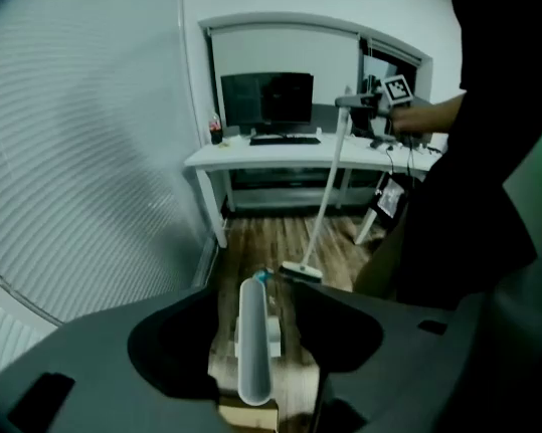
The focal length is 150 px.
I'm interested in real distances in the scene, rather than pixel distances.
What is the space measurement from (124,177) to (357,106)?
71.1 cm

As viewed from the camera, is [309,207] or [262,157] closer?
[262,157]

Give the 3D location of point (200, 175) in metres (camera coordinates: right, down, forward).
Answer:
(-0.381, -0.227, 0.755)

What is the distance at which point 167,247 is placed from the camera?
0.610 meters

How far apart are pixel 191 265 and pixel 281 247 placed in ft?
2.222

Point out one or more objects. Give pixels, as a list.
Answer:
- dustpan handle (254, 349)

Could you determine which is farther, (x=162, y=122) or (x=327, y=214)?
(x=327, y=214)

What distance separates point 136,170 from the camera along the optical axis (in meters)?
0.411

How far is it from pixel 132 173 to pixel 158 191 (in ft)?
0.529

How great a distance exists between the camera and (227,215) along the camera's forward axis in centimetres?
149.3

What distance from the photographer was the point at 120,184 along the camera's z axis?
13.50 inches

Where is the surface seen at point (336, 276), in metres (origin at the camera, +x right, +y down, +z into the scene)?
(0.468, 0.427, 1.001)

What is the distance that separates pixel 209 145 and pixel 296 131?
26.29 inches

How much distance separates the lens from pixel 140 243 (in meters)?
0.437

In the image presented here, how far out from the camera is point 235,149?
2.656 feet

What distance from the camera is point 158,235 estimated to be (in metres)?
0.550

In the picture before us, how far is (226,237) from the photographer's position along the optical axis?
1.259 meters

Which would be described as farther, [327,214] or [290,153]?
[327,214]
